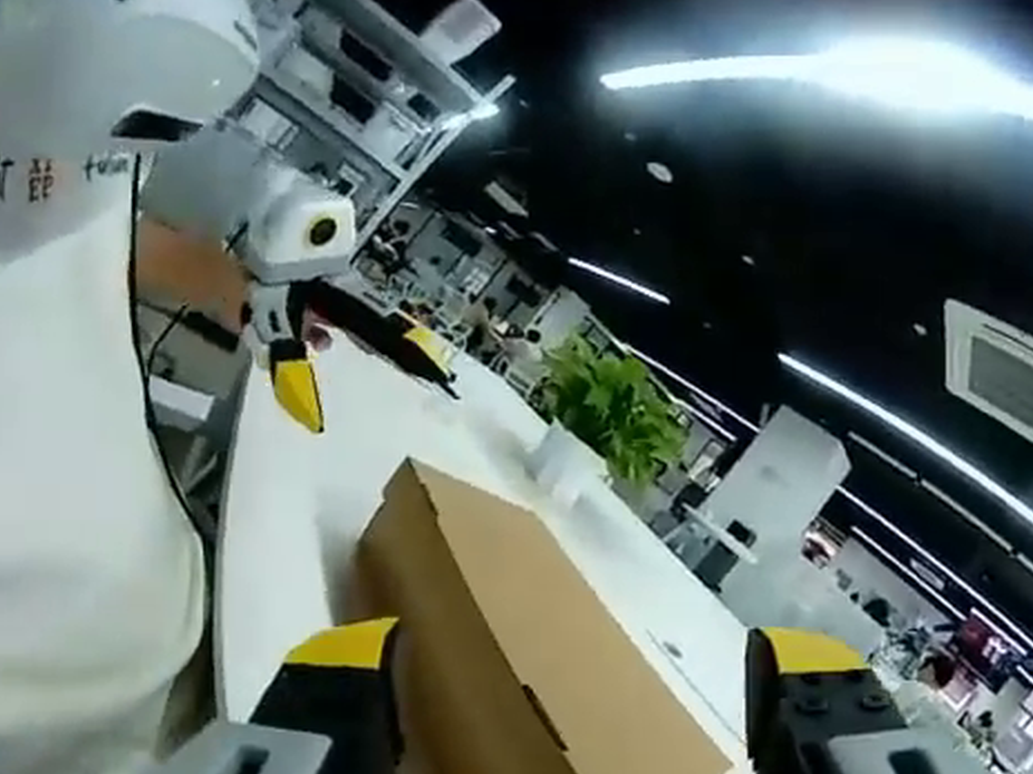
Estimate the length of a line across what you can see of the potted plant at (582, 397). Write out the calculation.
Real span ~ 31.0 cm
Edge pixels: (558, 349), (624, 481)
Span in the image = sqrt((624 - 558)**2 + (481 - 349)**2) = 148 px
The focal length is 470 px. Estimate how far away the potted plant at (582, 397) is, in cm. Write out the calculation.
Distance from the camera = focal length * real span / span in the image = 470 * 31.0 / 148 = 98.4 cm
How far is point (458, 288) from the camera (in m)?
5.56
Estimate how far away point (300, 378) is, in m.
0.25
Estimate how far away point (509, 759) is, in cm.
18.1
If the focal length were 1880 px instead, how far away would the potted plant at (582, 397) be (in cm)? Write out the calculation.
Distance from the camera = focal length * real span / span in the image = 1880 * 31.0 / 148 = 393.8 cm
